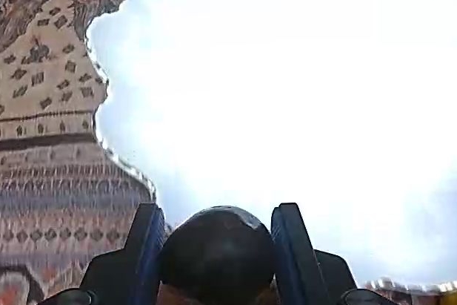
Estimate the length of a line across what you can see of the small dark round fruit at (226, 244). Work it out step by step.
Real size ≈ 2.6 cm
Endpoints: (199, 302), (242, 210)
Size in pixels = √((242 − 199)² + (302 − 210)²) = 102 px
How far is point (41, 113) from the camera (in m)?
0.292
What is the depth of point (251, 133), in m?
0.274
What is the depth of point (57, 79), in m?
0.309
